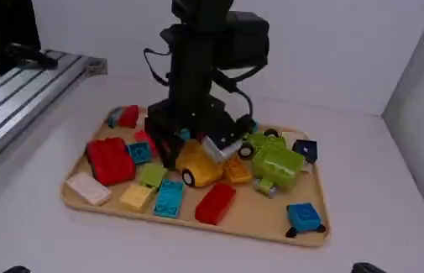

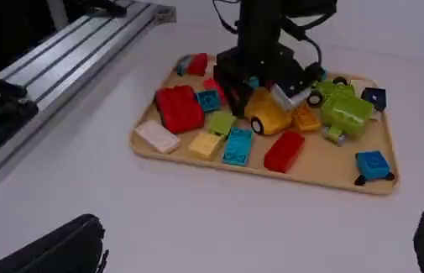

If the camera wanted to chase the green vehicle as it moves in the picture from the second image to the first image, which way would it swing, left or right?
Left

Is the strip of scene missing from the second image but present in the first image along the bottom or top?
Top

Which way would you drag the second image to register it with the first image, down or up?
Down

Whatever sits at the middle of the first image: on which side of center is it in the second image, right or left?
Right

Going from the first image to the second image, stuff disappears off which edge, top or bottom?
Top

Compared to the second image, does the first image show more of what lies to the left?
No

